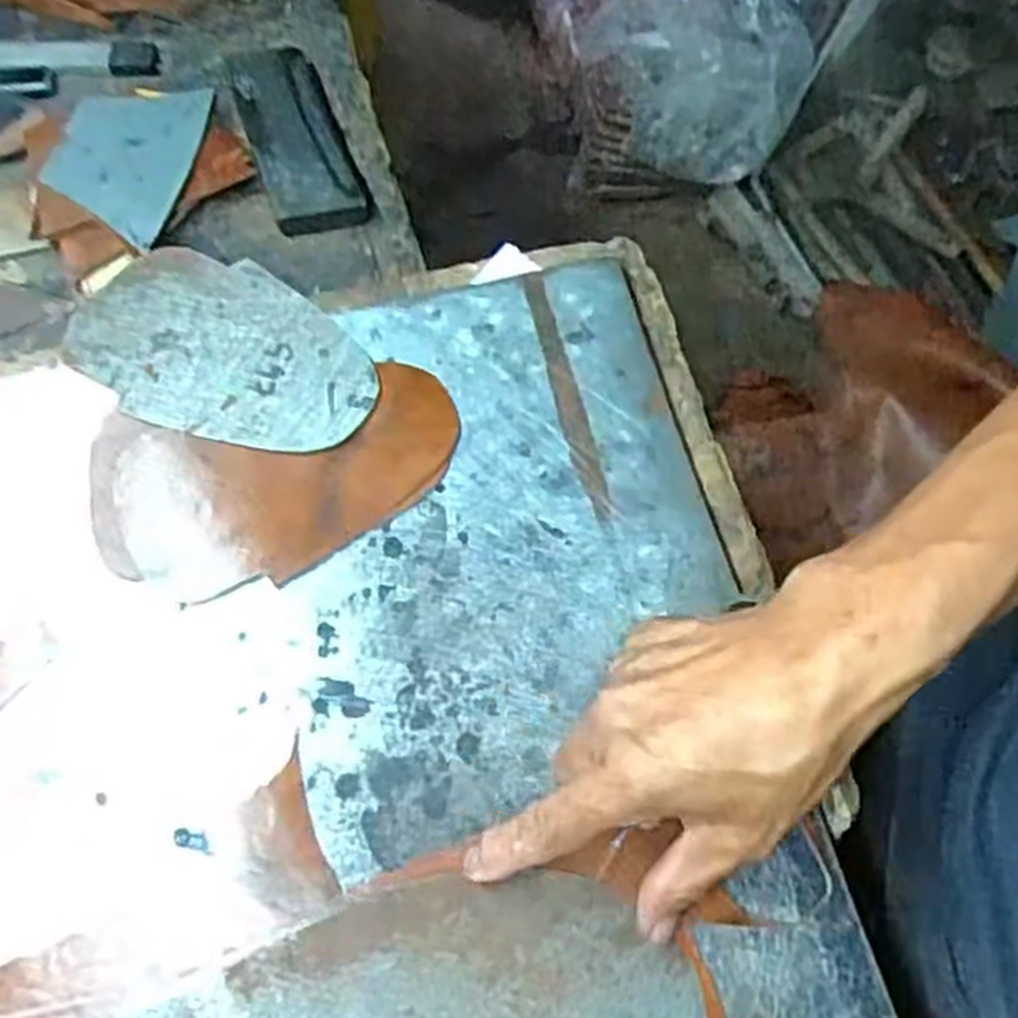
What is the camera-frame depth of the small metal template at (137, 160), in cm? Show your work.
Edges: (210, 89), (125, 240)
Real span across the line of sight ≈ 9.8 cm
Apparent span = √((210 - 125)² + (240 - 89)²) = 173 px
Focal length ≈ 950 px
Depth = focal length × real span / apparent span = 950 × 9.8 / 173 = 53.8 cm
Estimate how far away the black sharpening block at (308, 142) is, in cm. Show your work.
Edges: (265, 50), (331, 230)
Real span across the line of sight ≈ 11.7 cm
Apparent span = √((331 - 265)² + (230 - 50)²) = 192 px
Depth = focal length × real span / apparent span = 950 × 11.7 / 192 = 57.9 cm
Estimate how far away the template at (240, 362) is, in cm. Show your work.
Edges: (69, 317), (379, 388)
Real span across the line of sight ≈ 15.9 cm
Apparent span = √((379 - 69)² + (388 - 317)²) = 318 px
Depth = focal length × real span / apparent span = 950 × 15.9 / 318 = 47.5 cm
